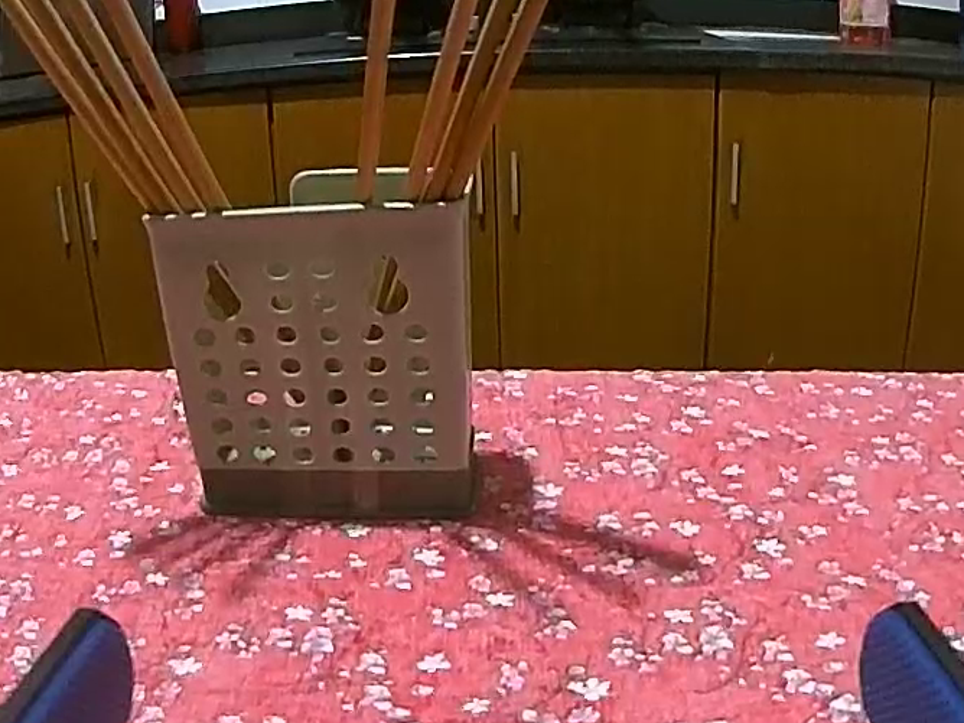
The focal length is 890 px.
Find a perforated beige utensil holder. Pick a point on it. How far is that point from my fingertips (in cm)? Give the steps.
Where the fingertips would meet: pixel (506, 617), depth ≈ 12.9 cm
Perforated beige utensil holder: pixel (313, 326), depth ≈ 35.7 cm
Forward = object depth - fingertip depth = 35.7 - 12.9 = 22.8 cm
Right of the fingertips ≈ -7.7 cm
Down from the fingertips ≈ -5.5 cm
Total distance = √(forward² + right² + down²) = √(22.8² + (-7.7)² + (-5.5)²) = 24.7 cm
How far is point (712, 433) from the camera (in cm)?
46.1
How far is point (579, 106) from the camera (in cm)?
143.2
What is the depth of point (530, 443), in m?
0.456
